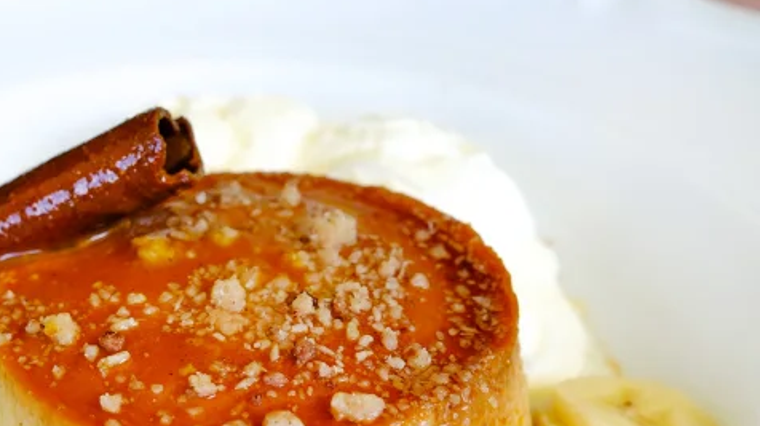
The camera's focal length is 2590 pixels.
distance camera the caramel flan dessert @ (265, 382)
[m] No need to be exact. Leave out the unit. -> 0.38
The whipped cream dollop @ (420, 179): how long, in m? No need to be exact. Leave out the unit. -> 0.08
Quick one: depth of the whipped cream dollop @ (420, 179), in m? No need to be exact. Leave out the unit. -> 0.43
